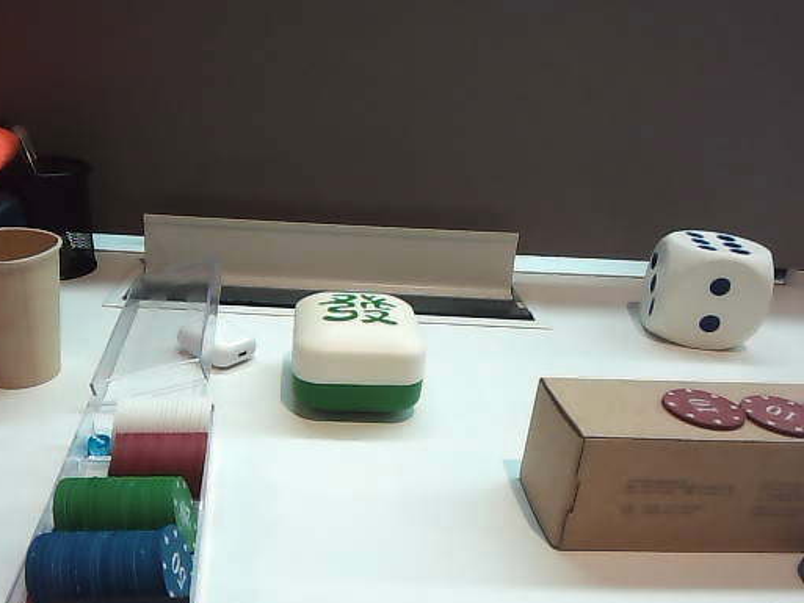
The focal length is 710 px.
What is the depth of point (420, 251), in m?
0.70
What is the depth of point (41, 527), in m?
0.32
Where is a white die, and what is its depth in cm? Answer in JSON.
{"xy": [707, 282], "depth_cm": 57.5}
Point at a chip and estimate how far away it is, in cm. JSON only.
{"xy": [701, 408], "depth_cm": 36.0}
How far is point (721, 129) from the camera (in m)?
0.68
